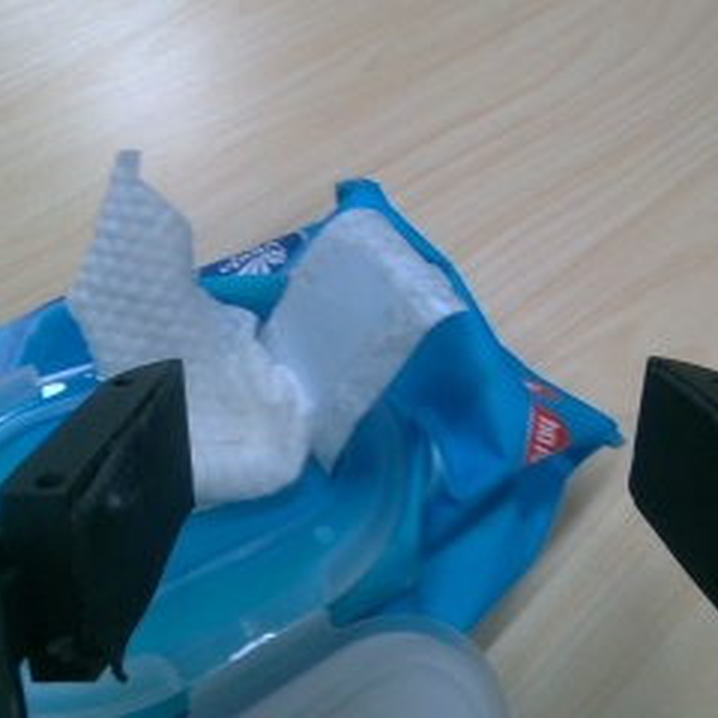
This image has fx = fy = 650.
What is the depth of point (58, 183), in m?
0.247
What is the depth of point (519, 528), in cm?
15.1
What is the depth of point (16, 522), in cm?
6.4
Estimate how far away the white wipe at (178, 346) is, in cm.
12.2
